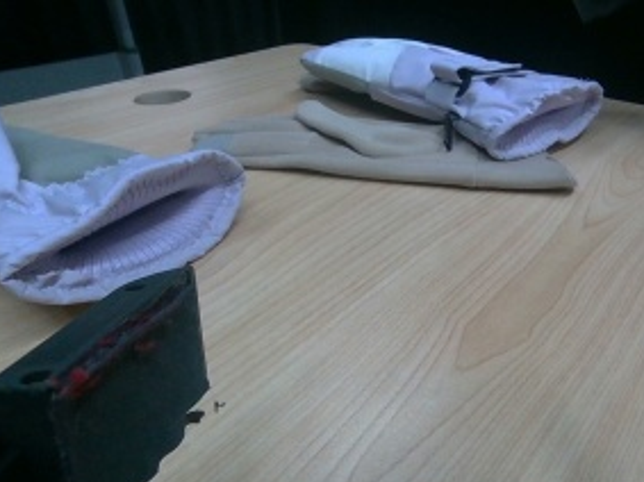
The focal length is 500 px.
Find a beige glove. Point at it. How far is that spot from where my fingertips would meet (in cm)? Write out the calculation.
Where the fingertips would meet: pixel (431, 306), depth ≈ 11.4 cm
Beige glove: pixel (331, 142), depth ≈ 32.0 cm
Forward = object depth − fingertip depth = 32.0 − 11.4 = 20.6 cm
Right of the fingertips ≈ -4.7 cm
Down from the fingertips ≈ -9.2 cm
Straight-line distance = √(forward² + right² + down²) = √(20.6² + (-4.7)² + (-9.2)²) = 23.0 cm
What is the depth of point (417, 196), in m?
0.288
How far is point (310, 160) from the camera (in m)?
0.307
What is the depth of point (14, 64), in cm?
102.7
